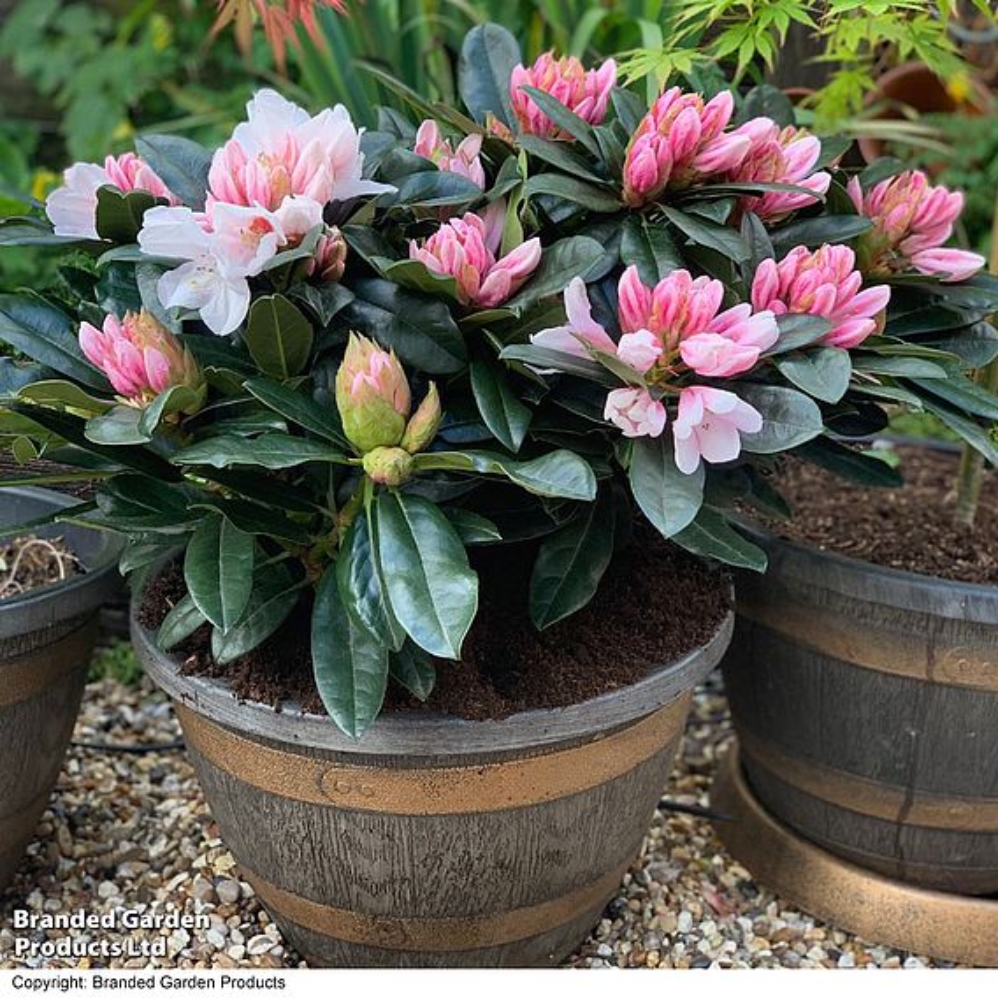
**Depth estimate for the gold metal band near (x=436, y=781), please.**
I'd say 1269 mm.

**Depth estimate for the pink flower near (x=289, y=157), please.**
I'd say 1167 mm.

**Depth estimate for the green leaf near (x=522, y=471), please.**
I'd say 1135 mm.

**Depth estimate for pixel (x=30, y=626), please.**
I'd say 1334 mm.

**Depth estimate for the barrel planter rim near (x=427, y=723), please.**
I'd say 1241 mm.

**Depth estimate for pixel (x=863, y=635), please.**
I'd say 1426 mm.

